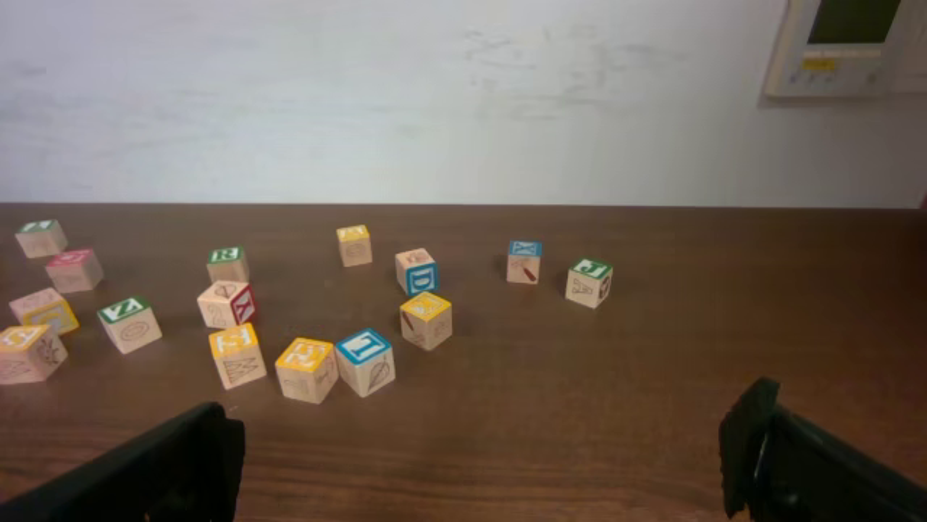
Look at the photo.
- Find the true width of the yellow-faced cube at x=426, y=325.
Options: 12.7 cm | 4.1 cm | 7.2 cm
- 4.1 cm
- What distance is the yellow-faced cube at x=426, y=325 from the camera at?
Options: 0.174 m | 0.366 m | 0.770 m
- 0.366 m
